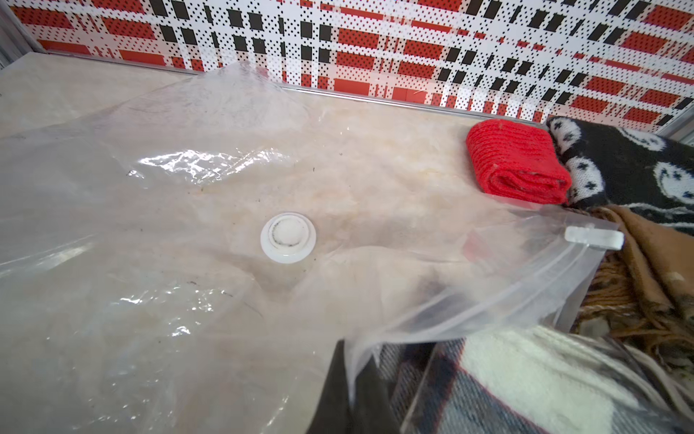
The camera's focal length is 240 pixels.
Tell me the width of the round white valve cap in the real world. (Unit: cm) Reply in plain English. I'd say 5.6 cm.
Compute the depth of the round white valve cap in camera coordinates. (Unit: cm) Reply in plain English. Depth: 25.5 cm.
